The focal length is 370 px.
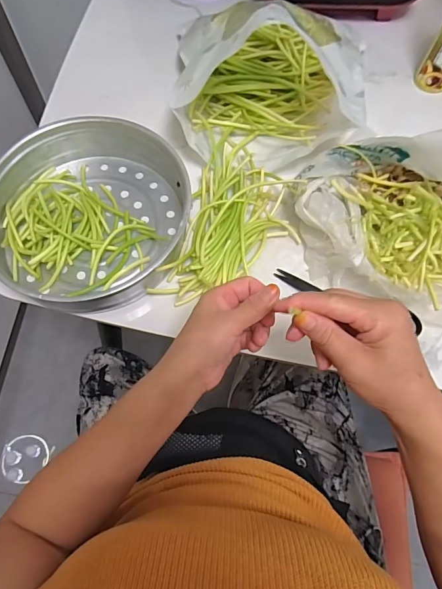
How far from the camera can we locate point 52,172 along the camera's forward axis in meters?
0.535

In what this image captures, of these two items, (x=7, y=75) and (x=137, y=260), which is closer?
(x=137, y=260)

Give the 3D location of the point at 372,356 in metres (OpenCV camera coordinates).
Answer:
(0.106, 0.045, 0.273)

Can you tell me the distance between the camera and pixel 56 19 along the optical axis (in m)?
1.056

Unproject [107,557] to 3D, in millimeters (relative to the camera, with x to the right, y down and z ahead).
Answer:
(-76, 176, 227)

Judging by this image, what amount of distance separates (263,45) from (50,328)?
1001mm

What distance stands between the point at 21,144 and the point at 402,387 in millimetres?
507

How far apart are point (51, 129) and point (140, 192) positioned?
0.446ft

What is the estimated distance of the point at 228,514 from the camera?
0.280 meters

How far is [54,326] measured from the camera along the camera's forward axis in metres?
1.203

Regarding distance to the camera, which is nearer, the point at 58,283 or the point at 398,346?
the point at 398,346

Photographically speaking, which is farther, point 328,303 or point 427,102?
point 427,102

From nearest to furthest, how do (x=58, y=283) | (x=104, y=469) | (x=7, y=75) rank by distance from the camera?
(x=104, y=469), (x=58, y=283), (x=7, y=75)

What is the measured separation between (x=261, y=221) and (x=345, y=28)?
34.0 cm

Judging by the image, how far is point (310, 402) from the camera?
593 mm

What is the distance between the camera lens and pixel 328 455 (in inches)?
20.66

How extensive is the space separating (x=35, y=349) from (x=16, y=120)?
0.683 metres

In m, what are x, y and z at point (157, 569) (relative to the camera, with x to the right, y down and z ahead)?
(-0.039, 0.172, 0.215)

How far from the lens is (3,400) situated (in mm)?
1099

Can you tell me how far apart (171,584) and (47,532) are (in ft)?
0.435

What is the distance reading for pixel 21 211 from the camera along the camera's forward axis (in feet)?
1.593

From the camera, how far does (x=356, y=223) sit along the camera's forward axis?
46.5 centimetres

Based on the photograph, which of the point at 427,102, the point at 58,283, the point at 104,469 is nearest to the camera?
the point at 104,469
